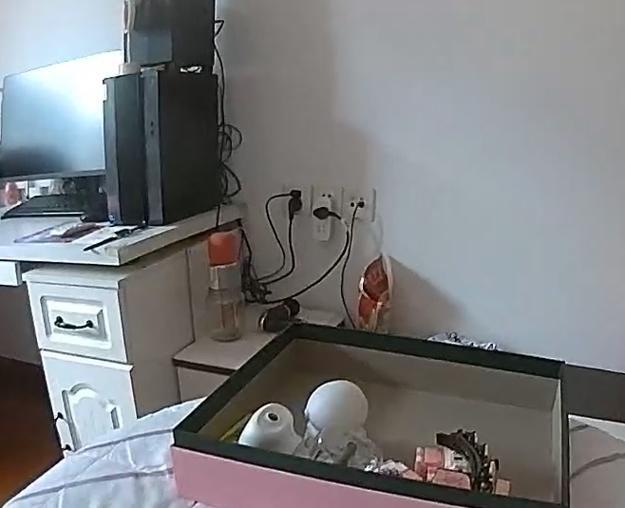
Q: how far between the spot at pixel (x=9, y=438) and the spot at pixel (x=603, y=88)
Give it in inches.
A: Approximately 79.4in.
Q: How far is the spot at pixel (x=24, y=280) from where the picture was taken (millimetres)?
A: Looks like 1236mm.
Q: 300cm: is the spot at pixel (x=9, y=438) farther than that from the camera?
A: no
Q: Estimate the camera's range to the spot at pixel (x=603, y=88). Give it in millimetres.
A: 1215mm.
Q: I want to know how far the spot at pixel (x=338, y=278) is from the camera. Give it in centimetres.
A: It's 154.0cm away.
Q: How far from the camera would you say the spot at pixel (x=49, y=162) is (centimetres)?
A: Somewhere near 164.0cm.
